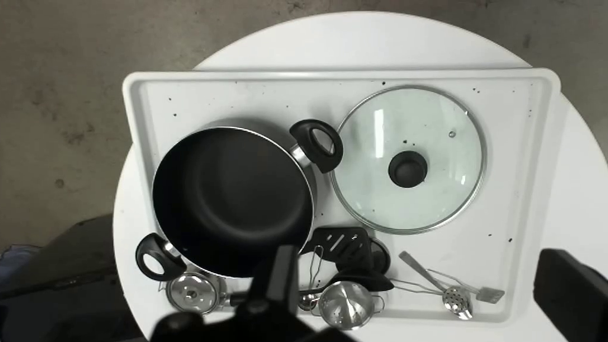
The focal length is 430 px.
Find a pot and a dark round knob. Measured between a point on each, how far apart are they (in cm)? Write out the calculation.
Pot: pixel (234, 188), depth ≈ 75.8 cm
Dark round knob: pixel (408, 166), depth ≈ 67.7 cm
Difference across the image ≈ 29.0 cm
Depth difference = 75.8 - 67.7 = 8.1 cm
Total distance = √(difference across the image² + depth difference²) = √(29.0² + 8.1²) = 30.1 cm
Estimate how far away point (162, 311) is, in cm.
88.2
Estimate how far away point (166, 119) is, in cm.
70.2
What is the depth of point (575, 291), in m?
0.134
